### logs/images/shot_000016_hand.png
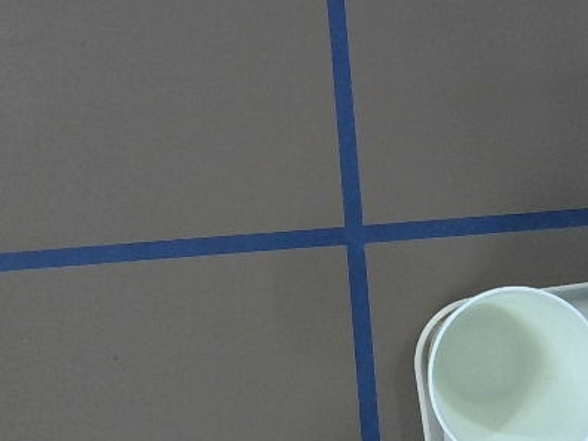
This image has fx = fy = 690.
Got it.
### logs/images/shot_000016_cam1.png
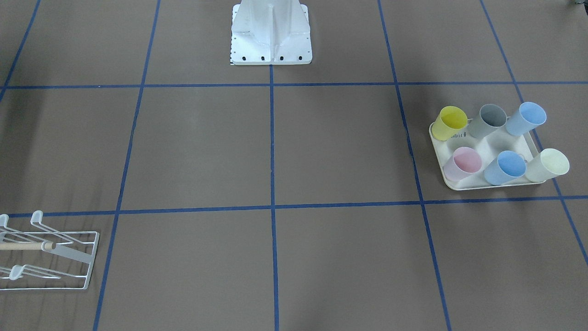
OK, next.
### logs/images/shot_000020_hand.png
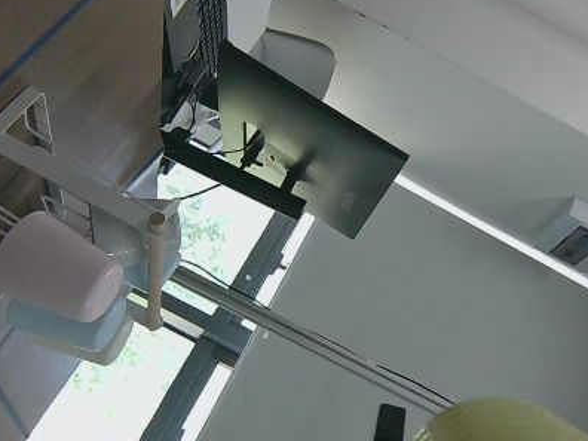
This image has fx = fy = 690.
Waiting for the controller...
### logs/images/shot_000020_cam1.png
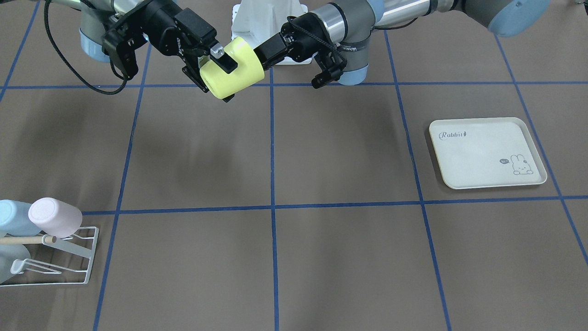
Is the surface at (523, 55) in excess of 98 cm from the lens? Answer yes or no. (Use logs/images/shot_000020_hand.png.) Yes
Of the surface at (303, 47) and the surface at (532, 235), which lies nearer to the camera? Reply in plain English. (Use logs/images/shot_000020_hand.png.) Between the surface at (303, 47) and the surface at (532, 235), the one more in the foreground is the surface at (303, 47).
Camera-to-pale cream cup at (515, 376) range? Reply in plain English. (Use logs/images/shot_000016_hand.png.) The distance between the lens and the pale cream cup at (515, 376) is 35.6 cm.
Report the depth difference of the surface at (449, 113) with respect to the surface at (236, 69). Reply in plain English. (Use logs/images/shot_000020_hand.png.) Relative to the camera, the surface at (449, 113) is deeper than the surface at (236, 69) by 146.0 cm.
